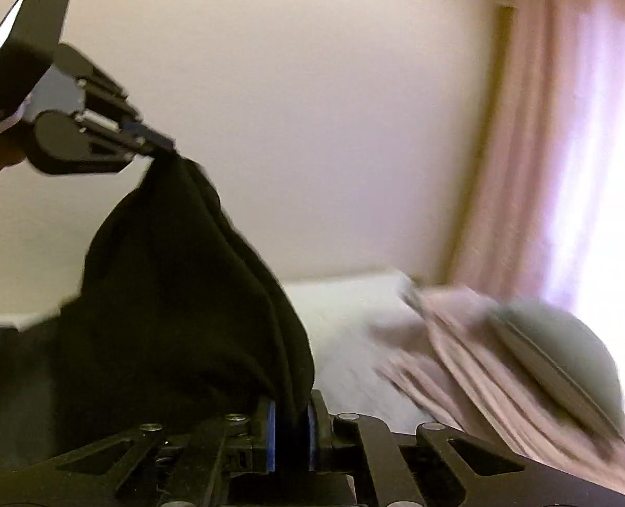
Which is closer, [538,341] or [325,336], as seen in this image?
[538,341]

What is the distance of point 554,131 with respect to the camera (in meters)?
1.21

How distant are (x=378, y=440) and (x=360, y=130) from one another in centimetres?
107.7

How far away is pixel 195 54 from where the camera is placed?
66.8cm

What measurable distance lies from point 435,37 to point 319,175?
73.6 centimetres

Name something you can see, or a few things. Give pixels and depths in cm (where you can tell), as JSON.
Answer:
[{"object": "white bedding", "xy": [344, 316], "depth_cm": 91.4}, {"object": "black garment", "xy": [188, 321]}, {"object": "pink curtain", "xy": [603, 130]}]

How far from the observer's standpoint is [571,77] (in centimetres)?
112.5

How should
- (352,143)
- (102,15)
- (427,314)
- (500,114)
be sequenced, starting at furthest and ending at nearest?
(500,114) → (352,143) → (427,314) → (102,15)

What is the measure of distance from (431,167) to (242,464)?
1453 mm

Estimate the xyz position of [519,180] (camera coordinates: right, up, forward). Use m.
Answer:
(0.806, 0.308, 1.353)

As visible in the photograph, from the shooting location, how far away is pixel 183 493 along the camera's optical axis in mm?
55

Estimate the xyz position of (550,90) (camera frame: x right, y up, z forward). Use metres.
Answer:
(0.914, 0.658, 1.206)

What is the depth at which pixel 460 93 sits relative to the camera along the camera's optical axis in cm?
141.4

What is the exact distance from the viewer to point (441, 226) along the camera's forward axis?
1.61 m

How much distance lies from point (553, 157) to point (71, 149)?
1.50 meters

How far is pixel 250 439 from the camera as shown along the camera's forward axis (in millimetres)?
87

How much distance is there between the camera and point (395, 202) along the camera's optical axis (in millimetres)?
1302

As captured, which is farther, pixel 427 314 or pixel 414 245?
pixel 414 245
